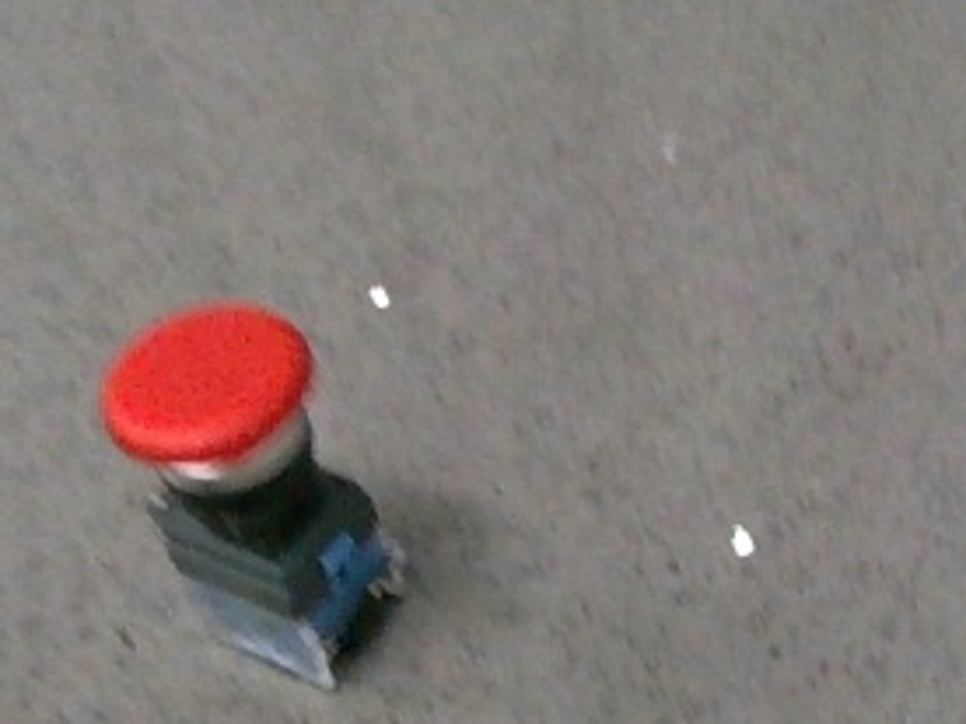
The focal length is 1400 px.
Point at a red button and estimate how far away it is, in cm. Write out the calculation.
Pixel: (208, 379)
Edge pixels: (106, 384), (309, 384)
Apparent span = 309 - 106 = 203 px
True span ≈ 3.6 cm
Distance = focal length · true span / apparent span = 1400 · 3.6 / 203 = 24.8 cm
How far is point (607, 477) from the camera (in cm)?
33.2
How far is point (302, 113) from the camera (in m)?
0.444
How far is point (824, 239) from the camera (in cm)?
38.3
